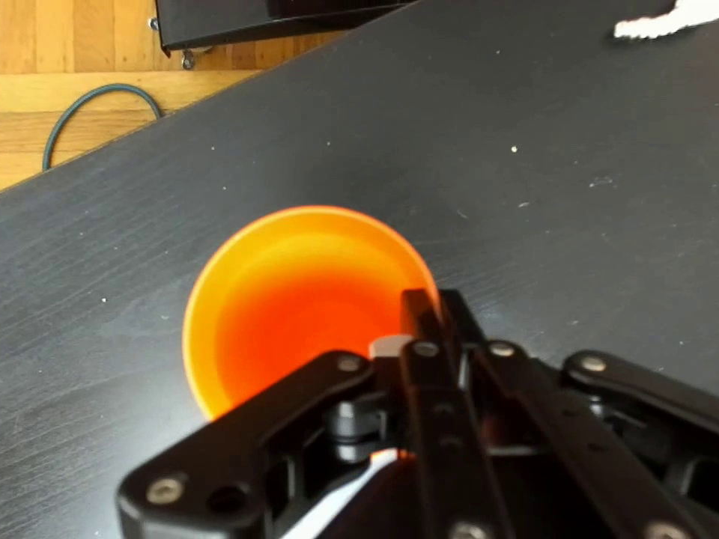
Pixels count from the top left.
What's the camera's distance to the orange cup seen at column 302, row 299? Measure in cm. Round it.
20

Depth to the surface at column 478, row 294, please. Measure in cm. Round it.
27

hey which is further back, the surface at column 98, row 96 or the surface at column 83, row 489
surface at column 98, row 96

